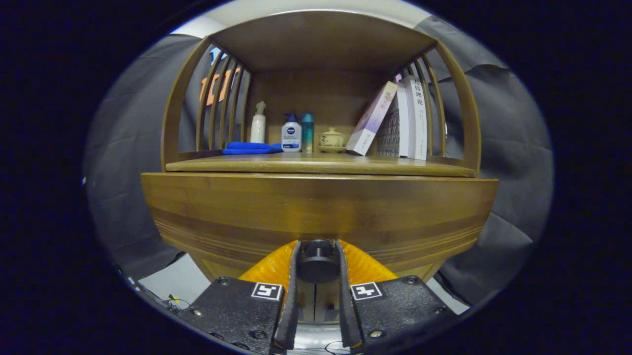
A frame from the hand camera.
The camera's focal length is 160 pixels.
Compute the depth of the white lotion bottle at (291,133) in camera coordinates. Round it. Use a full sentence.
The white lotion bottle at (291,133) appears at a camera distance of 18 in.
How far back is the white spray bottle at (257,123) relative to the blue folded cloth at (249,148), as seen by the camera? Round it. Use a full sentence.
How much farther the white spray bottle at (257,123) is than the blue folded cloth at (249,148) from the camera: 3 in.
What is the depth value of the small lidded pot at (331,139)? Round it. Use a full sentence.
The camera is separated from the small lidded pot at (331,139) by 17 in.
